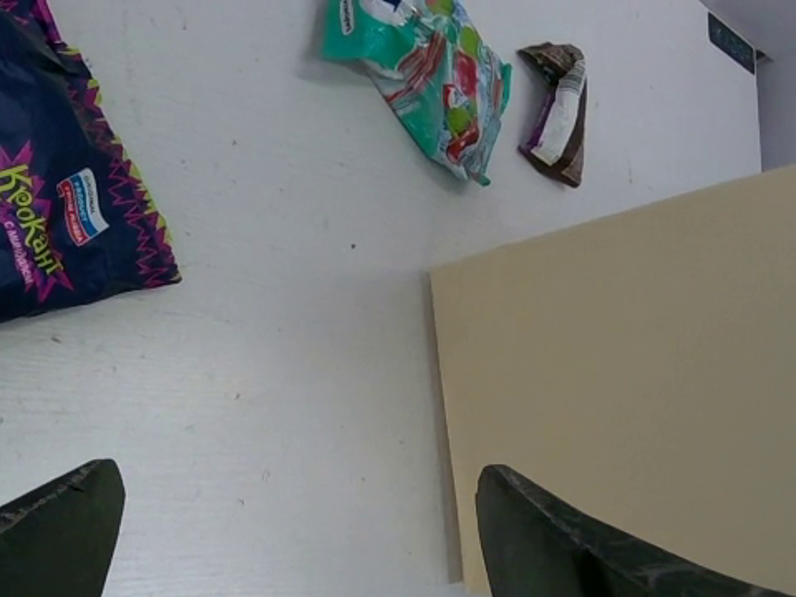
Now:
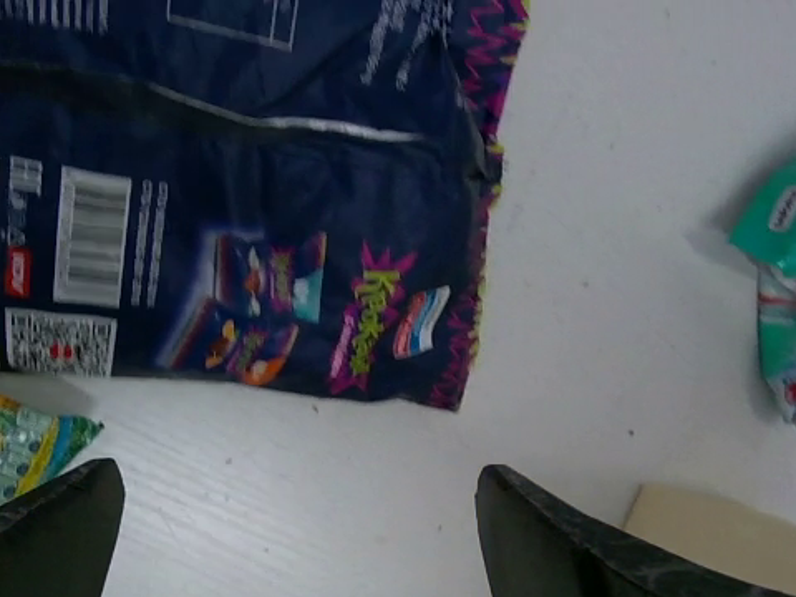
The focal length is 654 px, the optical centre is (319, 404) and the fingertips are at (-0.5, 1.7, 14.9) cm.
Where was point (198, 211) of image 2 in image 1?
out of view
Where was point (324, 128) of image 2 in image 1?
out of view
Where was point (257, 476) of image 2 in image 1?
[37, 422]
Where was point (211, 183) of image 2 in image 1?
out of view
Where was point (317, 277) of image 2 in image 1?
out of view
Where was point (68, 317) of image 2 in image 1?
out of view
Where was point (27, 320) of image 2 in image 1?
out of view
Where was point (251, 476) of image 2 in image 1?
[30, 425]
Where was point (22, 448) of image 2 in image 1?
out of view
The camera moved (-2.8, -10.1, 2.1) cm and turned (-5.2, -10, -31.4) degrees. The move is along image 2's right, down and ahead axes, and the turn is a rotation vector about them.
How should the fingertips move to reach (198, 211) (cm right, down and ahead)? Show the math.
Same point in image 1: out of view, so can't triangulate
Estimated depth ≈ 19.3 cm
Right of the camera = (x - centre x) × depth / focal length = (198 - 319) × 19.3 / 654 = -3.6 cm
Down from the camera = (y - centre y) × depth / focal length = (211 - 404) × 19.3 / 654 = -5.7 cm
Offset = (right, down, depth) - fingertips = (-3.6, -5.7, 19.3) - (-0.5, 1.7, 14.9) = (-3.1, -7.4, 4.4) cm
Would closing now pinch that exact spot? no
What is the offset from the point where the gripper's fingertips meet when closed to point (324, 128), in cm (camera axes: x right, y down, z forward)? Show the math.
Same point in image 1: out of view, so can't triangulate
Estimated depth ≈ 19.4 cm
Right of the camera = (x - centre x) × depth / focal length = (324 - 319) × 19.4 / 654 = 0.1 cm
Down from the camera = (y - centre y) × depth / focal length = (128 - 404) × 19.4 / 654 = -8.2 cm
Offset = (right, down, depth) - fingertips = (0.1, -8.2, 19.4) - (-0.5, 1.7, 14.9) = (0.6, -9.9, 4.5) cm
Would closing now pinch that exact spot? no
